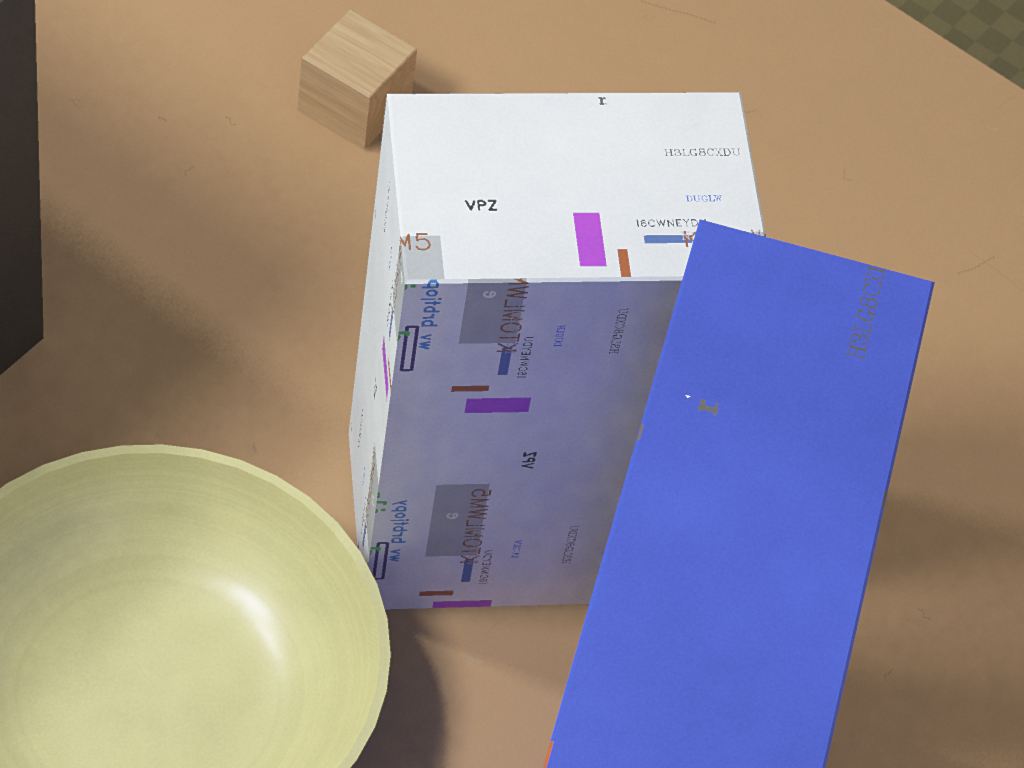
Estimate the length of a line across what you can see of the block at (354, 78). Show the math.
Physical size ~ 3.8 cm
Edge pixels: (326, 126), (384, 29)
Size in pixels = sqrt((384 - 326)**2 + (126 - 29)**2) = 113 px
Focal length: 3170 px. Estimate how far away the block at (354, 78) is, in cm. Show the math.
Distance = focal length * physical size / size in pixels = 3170 * 3.8 / 113 = 106.6 cm
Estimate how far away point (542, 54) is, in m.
1.098
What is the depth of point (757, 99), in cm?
109.7
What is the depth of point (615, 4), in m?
1.115
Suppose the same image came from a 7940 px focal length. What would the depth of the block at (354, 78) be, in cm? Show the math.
Distance = focal length * physical size / size in pixels = 7940 * 3.8 / 113 = 267.0 cm
